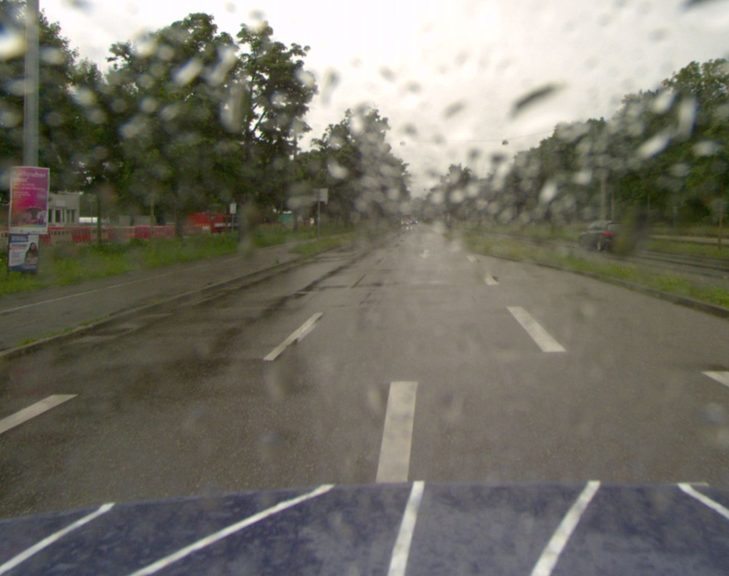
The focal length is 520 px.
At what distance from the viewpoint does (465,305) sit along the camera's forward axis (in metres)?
9.81

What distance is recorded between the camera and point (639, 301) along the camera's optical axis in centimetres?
965

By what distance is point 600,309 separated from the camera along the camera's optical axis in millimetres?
8902

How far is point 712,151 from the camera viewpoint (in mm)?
20857

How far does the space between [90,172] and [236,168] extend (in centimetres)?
997

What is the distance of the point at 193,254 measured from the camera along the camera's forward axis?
72.5 ft

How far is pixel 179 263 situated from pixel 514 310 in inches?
565

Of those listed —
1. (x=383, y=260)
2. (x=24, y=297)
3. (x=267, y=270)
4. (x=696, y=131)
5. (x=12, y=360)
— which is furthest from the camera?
(x=696, y=131)

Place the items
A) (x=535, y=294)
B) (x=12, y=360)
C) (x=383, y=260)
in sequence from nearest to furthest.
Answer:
(x=12, y=360) → (x=535, y=294) → (x=383, y=260)

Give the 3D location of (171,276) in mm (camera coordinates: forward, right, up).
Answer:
(15827, -5481, 414)

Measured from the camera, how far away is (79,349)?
8187 mm

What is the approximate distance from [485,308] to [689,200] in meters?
56.8

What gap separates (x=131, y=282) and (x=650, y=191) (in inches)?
2273

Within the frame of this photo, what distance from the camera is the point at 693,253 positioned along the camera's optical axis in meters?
21.6

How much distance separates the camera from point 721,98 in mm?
44049

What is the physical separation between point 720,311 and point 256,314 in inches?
313

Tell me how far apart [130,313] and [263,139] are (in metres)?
21.1

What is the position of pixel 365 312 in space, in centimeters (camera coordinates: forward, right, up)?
(964, 9, -41)

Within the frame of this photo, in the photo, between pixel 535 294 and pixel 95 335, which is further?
pixel 535 294

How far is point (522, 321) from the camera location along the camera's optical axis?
26.9ft

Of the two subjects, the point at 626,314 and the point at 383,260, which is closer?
the point at 626,314

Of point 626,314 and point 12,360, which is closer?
point 12,360

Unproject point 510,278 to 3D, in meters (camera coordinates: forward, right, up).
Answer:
(13.63, 3.98, 0.27)
